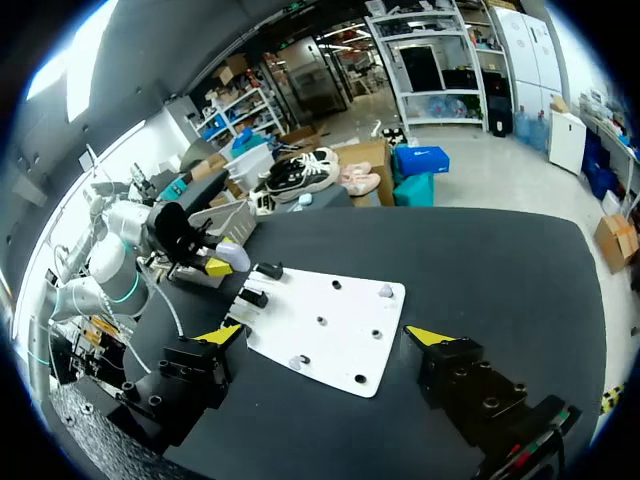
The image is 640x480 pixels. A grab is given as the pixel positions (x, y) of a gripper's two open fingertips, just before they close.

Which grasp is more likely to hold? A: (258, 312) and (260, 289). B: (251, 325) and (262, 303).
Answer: A

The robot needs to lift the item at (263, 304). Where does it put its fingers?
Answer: [[242, 301], [277, 301]]

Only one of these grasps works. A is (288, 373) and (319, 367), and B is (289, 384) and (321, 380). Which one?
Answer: A

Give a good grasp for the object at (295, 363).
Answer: [[287, 363], [321, 362]]

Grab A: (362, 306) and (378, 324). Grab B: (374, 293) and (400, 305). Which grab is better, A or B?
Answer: B

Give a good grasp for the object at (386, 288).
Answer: [[373, 287], [404, 311]]

